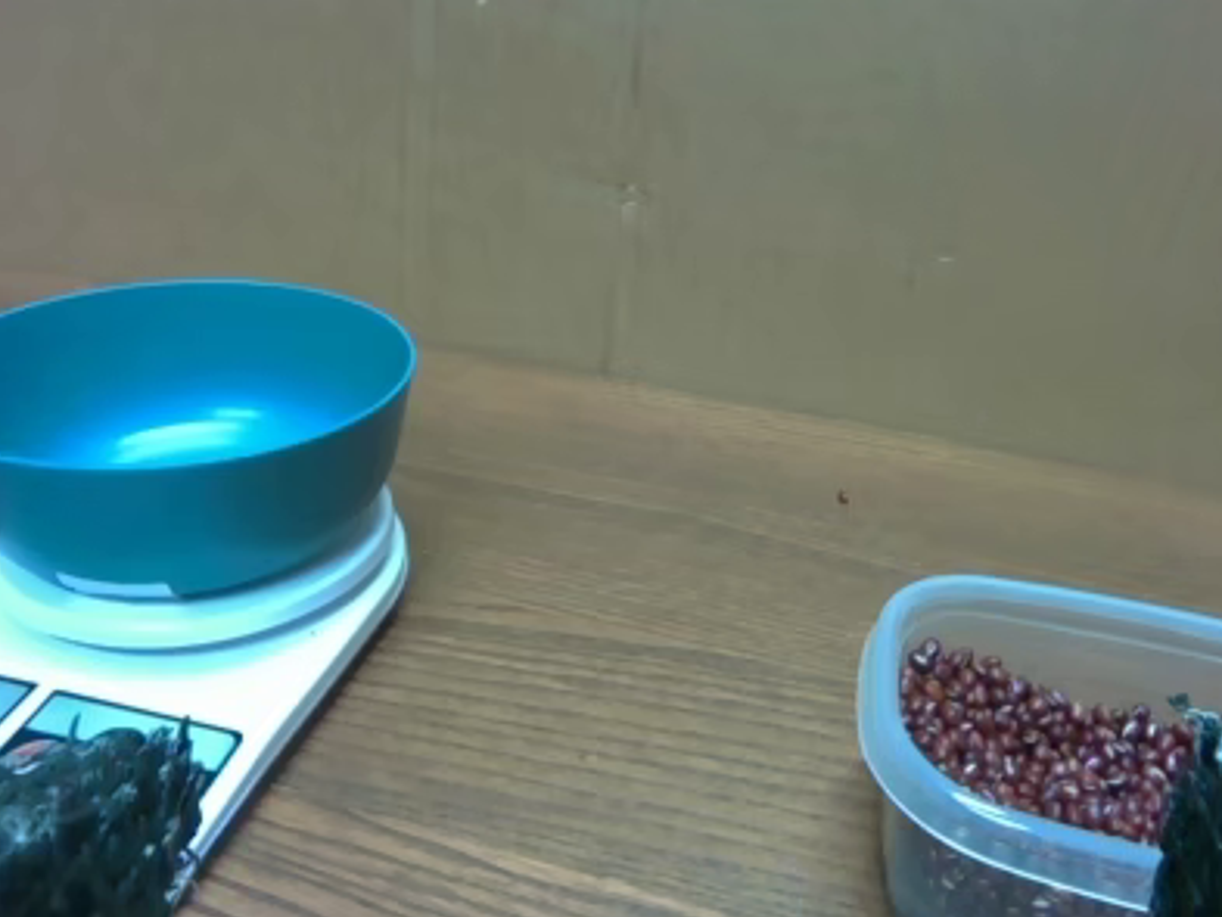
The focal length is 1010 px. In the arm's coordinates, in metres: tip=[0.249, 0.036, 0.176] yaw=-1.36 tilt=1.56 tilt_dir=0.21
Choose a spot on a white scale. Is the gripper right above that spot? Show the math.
White scale: at (1, 666)
Spot straight below the gripper: below the picture
Gap right in the picture ≈ -0.208 m
Gap up in the picture ≈ 0.188 m
Picture right, in the arm's axes = (cos(yaw), sin(yaw)) = (cos(-1.36), sin(-1.36)) = (0.209, -0.978)
Picture up, in the arm's axes = (-sin(yaw), cos(yaw)) = (0.978, 0.209)
Move = gap right × picture right + gap up × picture up = -0.208 × (0.209, -0.978) + 0.188 × (0.978, 0.209) = (0.140, 0.243) m
Target = tip + move = (0.249, 0.036) + (0.140, 0.243) = (0.389, 0.279) m
Length of the move = √(0.140² + 0.243²) = 0.280 m
Lined up (within 0.02 m)? 0.280 ≥ 0.02, so no
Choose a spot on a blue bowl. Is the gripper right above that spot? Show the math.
Blue bowl: at (153, 421)
Spot straight below the gripper: below the picture
Gap right in the picture ≈ -0.216 m
Gap up in the picture ≈ 0.313 m
Picture right, in the arm's axes = (cos(yaw), sin(yaw)) = (cos(-1.36), sin(-1.36)) = (0.209, -0.978)
Picture up, in the arm's axes = (-sin(yaw), cos(yaw)) = (0.978, 0.209)
Move = gap right × picture right + gap up × picture up = -0.216 × (0.209, -0.978) + 0.313 × (0.978, 0.209) = (0.261, 0.277) m
Target = tip + move = (0.249, 0.036) + (0.261, 0.277) = (0.510, 0.313) m
Length of the move = √(0.261² + 0.277²) = 0.381 m
Lined up (within 0.02 m)? 0.381 ≥ 0.02, so no
